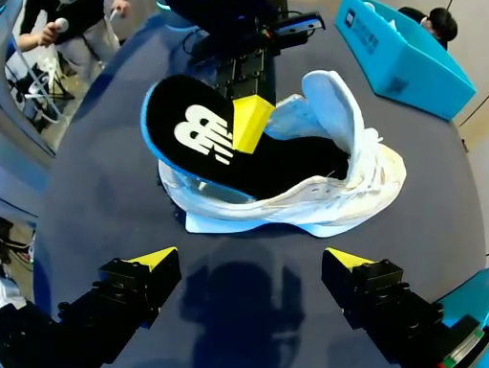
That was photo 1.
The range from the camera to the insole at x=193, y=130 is 107 millimeters.
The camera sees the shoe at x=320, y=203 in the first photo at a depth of 160 millimeters.
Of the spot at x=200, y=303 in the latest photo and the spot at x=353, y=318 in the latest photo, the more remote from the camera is the spot at x=200, y=303 in the latest photo.
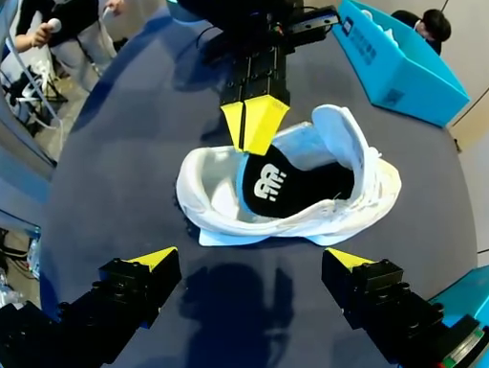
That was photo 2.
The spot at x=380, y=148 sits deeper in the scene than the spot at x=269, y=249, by 65 millimeters.
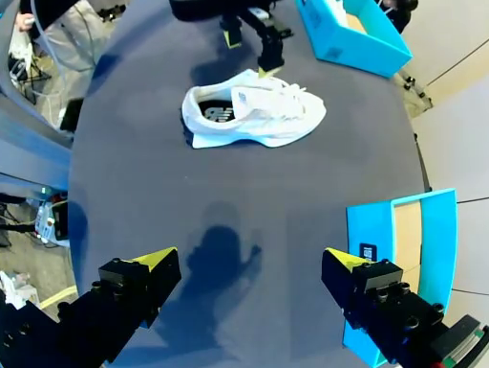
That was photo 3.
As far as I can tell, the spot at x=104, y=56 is 402 millimeters from the camera.
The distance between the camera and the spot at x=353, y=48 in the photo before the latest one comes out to 376 millimeters.
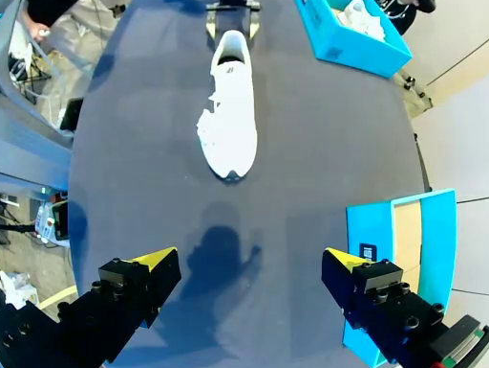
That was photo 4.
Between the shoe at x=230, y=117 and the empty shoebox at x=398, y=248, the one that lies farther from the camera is the empty shoebox.
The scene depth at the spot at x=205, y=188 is 380 millimeters.
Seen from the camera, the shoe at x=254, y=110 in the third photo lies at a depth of 294 millimeters.
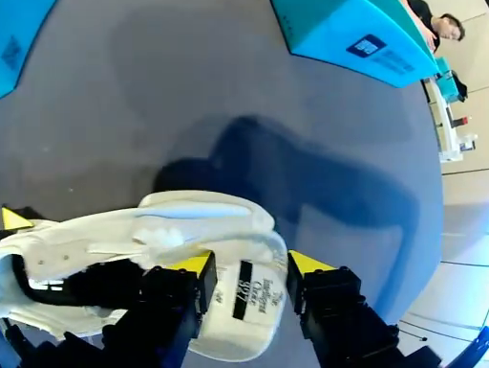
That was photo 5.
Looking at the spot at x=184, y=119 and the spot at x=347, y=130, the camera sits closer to the spot at x=184, y=119.
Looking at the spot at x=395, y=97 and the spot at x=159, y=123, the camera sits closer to the spot at x=159, y=123.
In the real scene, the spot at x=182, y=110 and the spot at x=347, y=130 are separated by 234 millimeters, point to point.
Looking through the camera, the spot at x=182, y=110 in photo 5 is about 190 millimeters away.
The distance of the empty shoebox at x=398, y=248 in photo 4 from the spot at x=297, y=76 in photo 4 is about 523 millimeters.
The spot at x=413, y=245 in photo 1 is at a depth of 212 millimeters.
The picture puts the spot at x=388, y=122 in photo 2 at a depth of 329 millimeters.
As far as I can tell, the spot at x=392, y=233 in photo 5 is 308 millimeters from the camera.
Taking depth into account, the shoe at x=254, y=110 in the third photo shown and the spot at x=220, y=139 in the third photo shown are 102 millimeters apart.
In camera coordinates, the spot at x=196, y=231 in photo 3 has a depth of 366 millimeters.
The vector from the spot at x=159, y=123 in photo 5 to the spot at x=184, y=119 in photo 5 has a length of 26 millimeters.
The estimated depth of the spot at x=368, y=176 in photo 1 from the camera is 164 millimeters.
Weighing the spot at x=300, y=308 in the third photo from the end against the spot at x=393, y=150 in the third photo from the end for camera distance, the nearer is the spot at x=300, y=308 in the third photo from the end.
